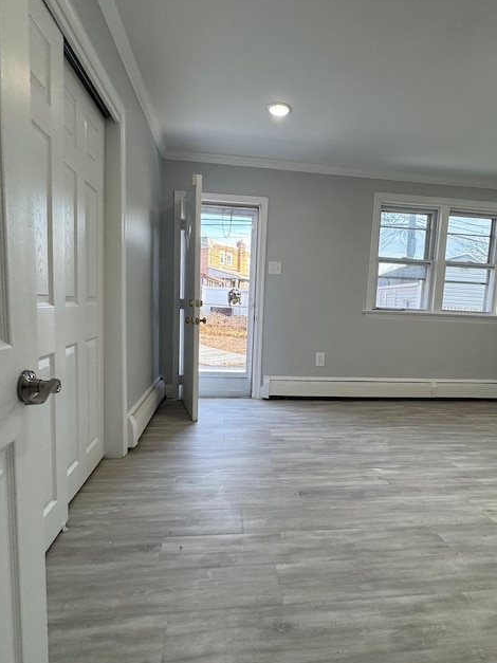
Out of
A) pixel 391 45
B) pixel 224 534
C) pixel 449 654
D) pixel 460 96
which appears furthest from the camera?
pixel 460 96

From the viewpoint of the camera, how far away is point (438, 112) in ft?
8.05

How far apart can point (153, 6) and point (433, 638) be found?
278cm

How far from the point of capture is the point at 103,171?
1991 mm

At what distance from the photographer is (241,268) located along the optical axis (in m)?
3.70

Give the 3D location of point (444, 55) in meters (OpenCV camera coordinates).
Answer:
(1.08, -1.50, 1.90)

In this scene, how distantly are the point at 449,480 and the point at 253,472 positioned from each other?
1.16 metres

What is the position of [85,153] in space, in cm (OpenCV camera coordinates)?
(-76, -83, 173)

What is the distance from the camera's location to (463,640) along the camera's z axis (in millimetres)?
989

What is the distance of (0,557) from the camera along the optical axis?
611 millimetres

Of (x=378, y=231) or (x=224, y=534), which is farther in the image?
(x=378, y=231)

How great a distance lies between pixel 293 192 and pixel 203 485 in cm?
282

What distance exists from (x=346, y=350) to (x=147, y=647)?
10.1 ft

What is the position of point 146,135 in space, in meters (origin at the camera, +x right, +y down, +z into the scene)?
(-0.74, -1.44, 2.68)

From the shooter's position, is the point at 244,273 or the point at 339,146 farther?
the point at 244,273

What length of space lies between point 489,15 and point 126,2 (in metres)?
1.70

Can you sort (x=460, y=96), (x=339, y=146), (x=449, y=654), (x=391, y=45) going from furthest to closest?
(x=339, y=146) > (x=460, y=96) > (x=391, y=45) > (x=449, y=654)

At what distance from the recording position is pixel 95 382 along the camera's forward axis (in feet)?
6.40

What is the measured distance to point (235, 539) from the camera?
4.69 ft

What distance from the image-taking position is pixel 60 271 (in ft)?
4.73

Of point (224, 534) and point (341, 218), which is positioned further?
point (341, 218)

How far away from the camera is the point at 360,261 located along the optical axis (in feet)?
11.8

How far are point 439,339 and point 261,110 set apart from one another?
2877 millimetres
